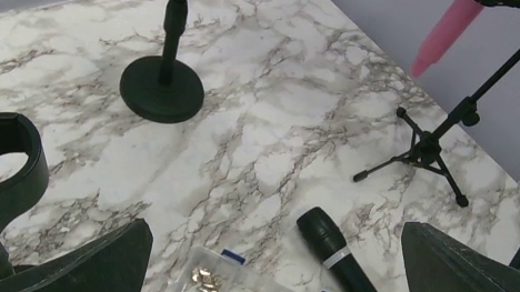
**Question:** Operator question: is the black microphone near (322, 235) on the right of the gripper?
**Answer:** yes

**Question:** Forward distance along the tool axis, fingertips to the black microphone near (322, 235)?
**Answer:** 20.0 cm

